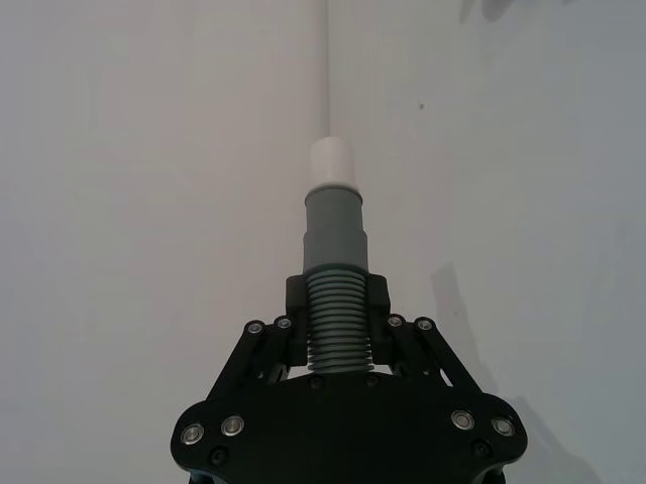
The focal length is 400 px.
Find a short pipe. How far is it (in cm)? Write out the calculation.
Location: (333, 227)
Edges: (304, 256), (367, 254)
Size in pixels = sqrt((367 - 304)^2 + (256 - 254)^2) = 63 px
Real size ≈ 2.5 cm
Depth = focal length * real size / size in pixels = 400 * 2.5 / 63 = 15.9 cm
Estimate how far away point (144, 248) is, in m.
0.395
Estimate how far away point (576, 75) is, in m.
0.198
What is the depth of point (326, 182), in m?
0.169
